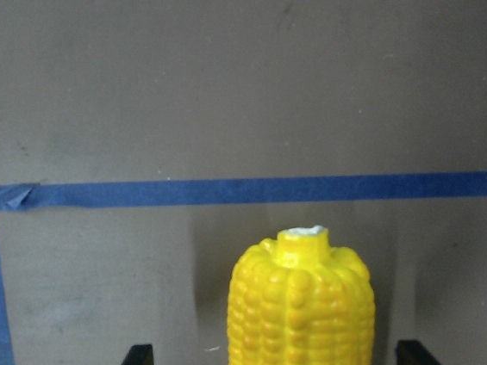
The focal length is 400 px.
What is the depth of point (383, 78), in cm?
14.9
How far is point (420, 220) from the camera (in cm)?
16.1
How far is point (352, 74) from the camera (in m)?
0.149
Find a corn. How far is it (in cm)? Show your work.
Location: (302, 307)
Opposite edges: (227, 319), (373, 319)
Size in pixels = 373 - 227 = 146 px
True size ~ 4.9 cm
Distance from the camera = focal length * true size / size in pixels = 400 * 4.9 / 146 = 13.4 cm
